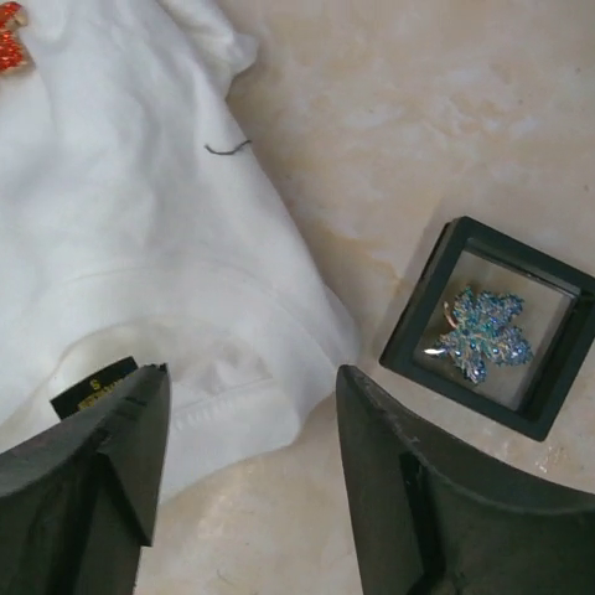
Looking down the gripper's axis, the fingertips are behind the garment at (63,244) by 3 inches.
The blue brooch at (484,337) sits 5 inches from the gripper's fingertips.
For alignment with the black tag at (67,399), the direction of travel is left.
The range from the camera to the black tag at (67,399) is 9 inches.
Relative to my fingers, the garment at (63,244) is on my left.
